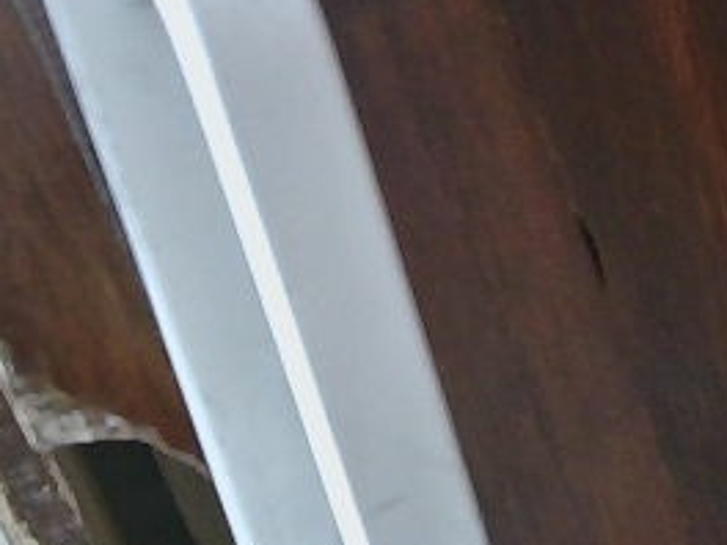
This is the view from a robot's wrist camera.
Query: Is there a white bar in this image?
Result: Yes
Query: How far off is point x=497, y=328 from whoever took this picture?
Result: 22.7 centimetres
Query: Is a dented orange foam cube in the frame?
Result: No
